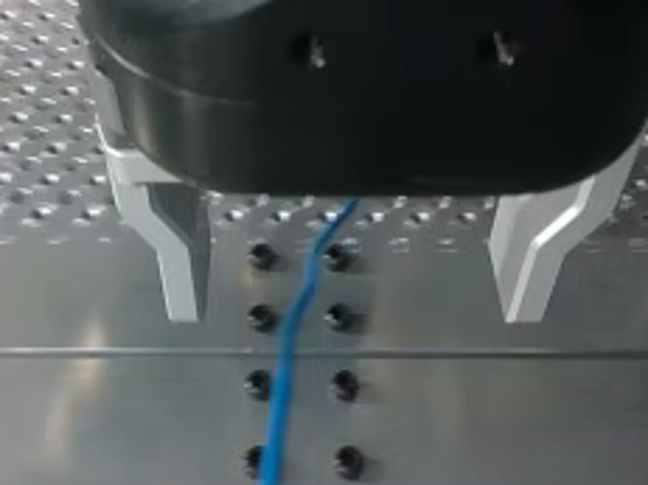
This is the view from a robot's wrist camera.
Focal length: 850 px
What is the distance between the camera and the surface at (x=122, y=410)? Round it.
~12 inches
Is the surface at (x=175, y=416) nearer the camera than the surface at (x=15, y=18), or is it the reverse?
The surface at (x=175, y=416)
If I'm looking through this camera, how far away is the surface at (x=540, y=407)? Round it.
~12 inches
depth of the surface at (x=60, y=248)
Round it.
~13 inches
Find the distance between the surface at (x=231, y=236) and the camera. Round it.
~14 inches
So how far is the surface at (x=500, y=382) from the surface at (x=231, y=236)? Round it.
~5 inches
